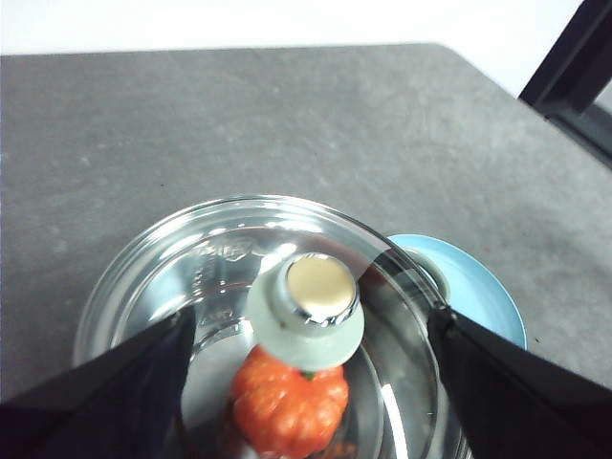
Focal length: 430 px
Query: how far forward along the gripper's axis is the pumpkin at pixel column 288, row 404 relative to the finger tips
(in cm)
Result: Roughly 10.8 centimeters.
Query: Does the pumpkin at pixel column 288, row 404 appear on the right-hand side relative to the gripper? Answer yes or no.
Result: No.
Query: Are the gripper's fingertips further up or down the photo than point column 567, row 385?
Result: Up.
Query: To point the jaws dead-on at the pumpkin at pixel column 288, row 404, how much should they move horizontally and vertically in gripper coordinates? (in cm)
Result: 1.6 centimeters left and 13.1 centimeters down.
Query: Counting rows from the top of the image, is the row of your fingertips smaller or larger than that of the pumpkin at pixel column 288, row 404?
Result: Smaller.
